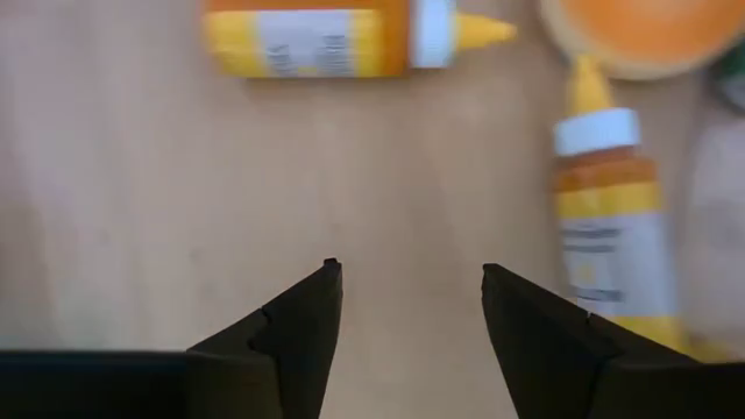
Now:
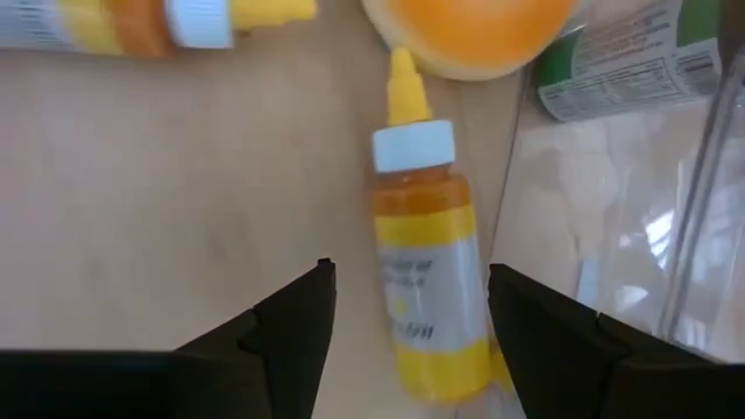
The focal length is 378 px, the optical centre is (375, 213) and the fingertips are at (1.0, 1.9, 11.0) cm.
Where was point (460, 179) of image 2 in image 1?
[645, 159]
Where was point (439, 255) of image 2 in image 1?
[626, 224]
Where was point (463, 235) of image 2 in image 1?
[650, 208]
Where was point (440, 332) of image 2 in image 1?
[630, 298]
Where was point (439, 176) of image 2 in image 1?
[623, 156]
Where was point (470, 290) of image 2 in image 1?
[660, 262]
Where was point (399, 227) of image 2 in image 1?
[583, 200]
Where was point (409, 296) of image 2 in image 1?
[595, 263]
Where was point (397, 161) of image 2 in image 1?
[582, 143]
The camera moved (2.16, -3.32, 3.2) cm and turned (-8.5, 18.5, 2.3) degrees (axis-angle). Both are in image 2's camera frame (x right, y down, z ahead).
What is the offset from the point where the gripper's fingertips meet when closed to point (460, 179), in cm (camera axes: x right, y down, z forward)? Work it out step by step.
Match in image 1: (645, 159)
Lens distortion: small
With the camera's turn undone = (645, 159) rotated by (8.5, -18.5, -2.3) degrees = (493, 105)
Shift in y = 105 - 179 = -74 px
Pixels from centre = 105 - 213 = -108 px
Depth = (focal length * move down - pixels from centre * move ahead) / shift = (378 * (-3.32) - (-108) * 3.2) / (-74) = (-1254.96 - (-345.6)) / (-74) = -909.36 / (-74) = 12.3 cm
Right of the camera = (x - centre x) * depth / focal length = (460 - 375) * 12.3 / 378 = 2.8 cm
Down from the camera = (y - centre y) * depth / focal length = (179 - 213) * 12.3 / 378 = -1.1 cm
From the fingertips = (right, down, depth) - fingertips = (2.8, -1.1, 12.3) - (1.0, 1.9, 11.0) = (1.8, -3.0, 1.3) cm
Would the fingertips close on that exact spot? no
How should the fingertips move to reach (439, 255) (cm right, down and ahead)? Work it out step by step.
Match in image 1: (626, 224)
Lens distortion: small
With the camera's turn undone = (626, 224) rotated by (8.5, -18.5, -2.3) degrees = (477, 163)
Shift in y = 163 - 255 = -92 px
Pixels from centre = 163 - 213 = -50 px
Depth = (focal length * move down - pixels from centre * move ahead) / shift = (378 * (-3.32) - (-50) * 3.2) / (-92) = (-1254.96 - (-160)) / (-92) = -1094.96 / (-92) = 11.9 cm
Right of the camera = (x - centre x) * depth / focal length = (439 - 375) * 11.9 / 378 = 2.0 cm
Down from the camera = (y - centre y) * depth / focal length = (255 - 213) * 11.9 / 378 = 1.3 cm
From the fingertips = (right, down, depth) - fingertips = (2.0, 1.3, 11.9) - (1.0, 1.9, 11.0) = (1.0, -0.6, 0.9) cm
Would the fingertips close on that exact spot? maybe
